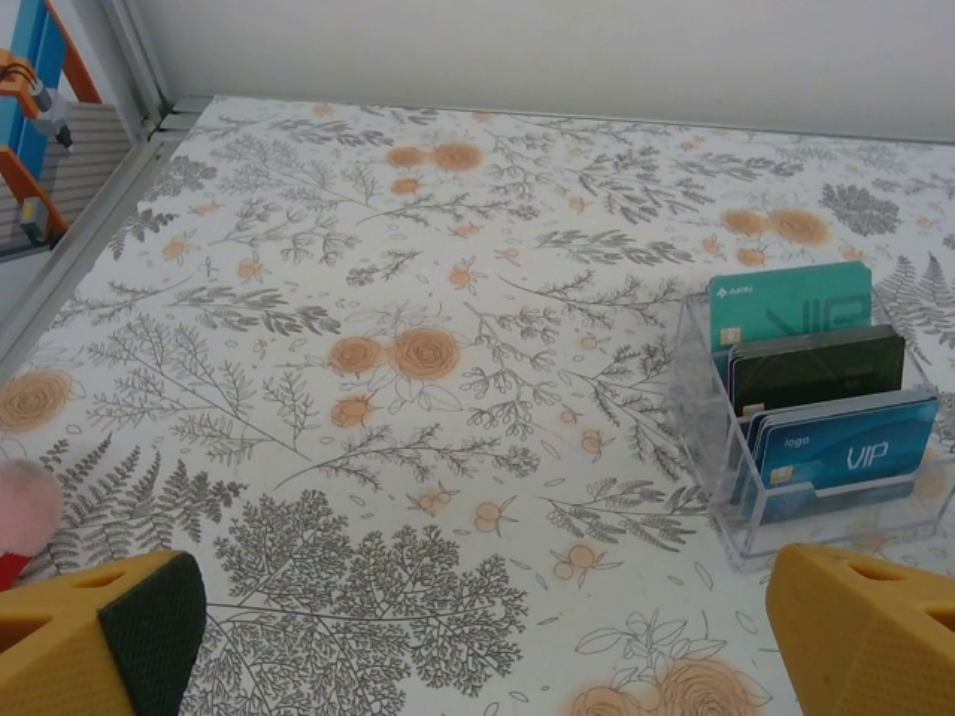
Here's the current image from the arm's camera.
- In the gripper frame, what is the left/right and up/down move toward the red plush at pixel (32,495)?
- left 18.7 cm and down 8.4 cm
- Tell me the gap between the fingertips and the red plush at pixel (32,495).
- 23.9 cm
